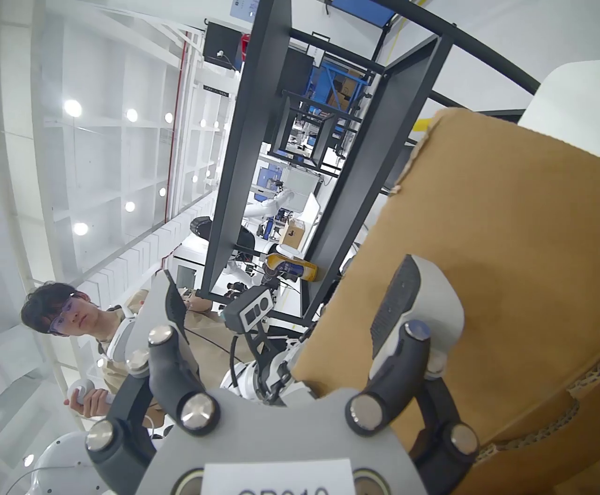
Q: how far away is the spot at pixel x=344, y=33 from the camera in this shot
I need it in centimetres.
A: 292.7 centimetres
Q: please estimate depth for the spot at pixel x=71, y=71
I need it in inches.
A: 102.1 inches
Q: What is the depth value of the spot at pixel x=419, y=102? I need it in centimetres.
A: 43.0 centimetres
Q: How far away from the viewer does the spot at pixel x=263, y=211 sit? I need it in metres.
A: 1.424 metres
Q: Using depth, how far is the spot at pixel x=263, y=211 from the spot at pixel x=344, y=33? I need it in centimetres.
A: 332.2 centimetres
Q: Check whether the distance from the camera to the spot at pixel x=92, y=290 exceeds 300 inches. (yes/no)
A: no
